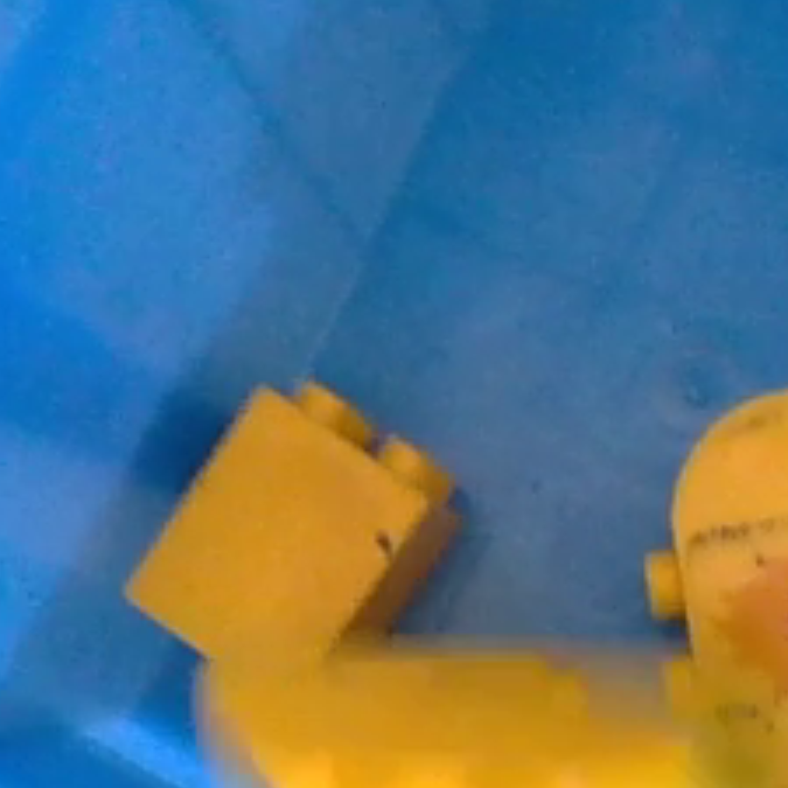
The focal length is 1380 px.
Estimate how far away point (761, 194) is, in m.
0.226
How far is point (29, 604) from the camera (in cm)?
18.5
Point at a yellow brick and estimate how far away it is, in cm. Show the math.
Position in the image: (309, 534)
Edge pixels: (226, 656), (370, 440)
Size in the image = sqrt((370 - 226)^2 + (656 - 440)^2) = 260 px
Actual size: about 3.8 cm
Distance from the camera = focal length * actual size / size in the image = 1380 * 3.8 / 260 = 20.2 cm
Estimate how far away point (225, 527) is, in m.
0.200
